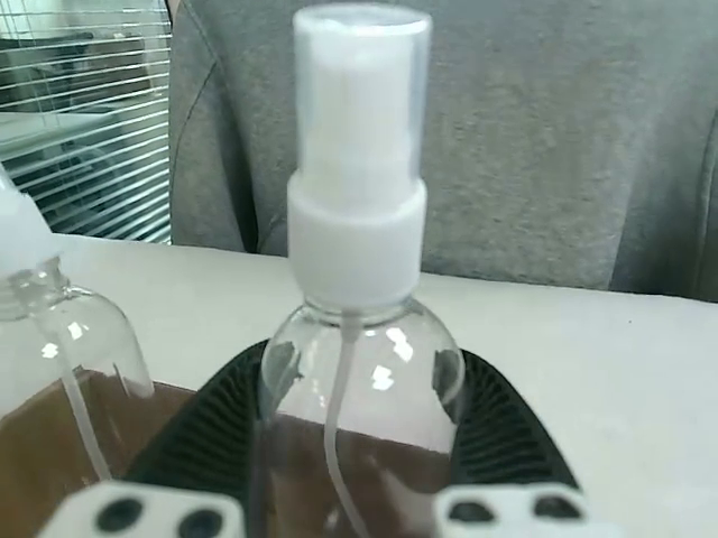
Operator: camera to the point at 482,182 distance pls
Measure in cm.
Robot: Maybe 30.9 cm.
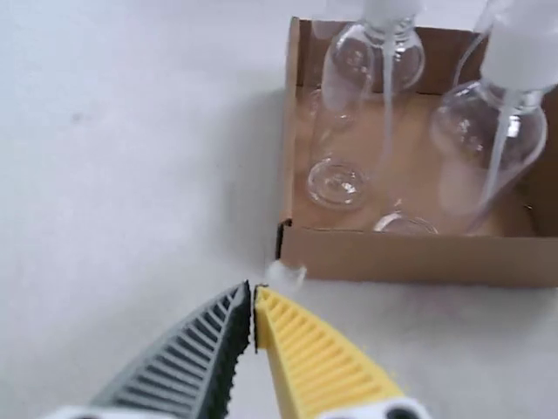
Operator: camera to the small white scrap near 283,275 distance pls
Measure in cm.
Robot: Maybe 25.1 cm.
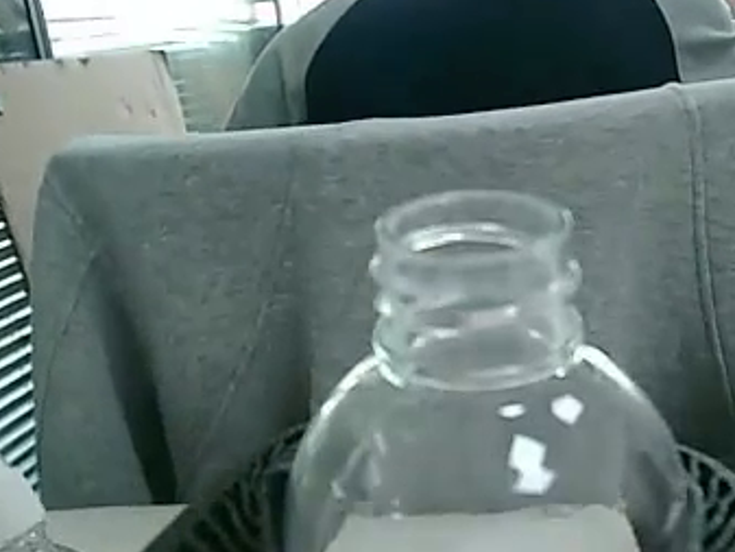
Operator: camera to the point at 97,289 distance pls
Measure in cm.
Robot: Maybe 58.4 cm.
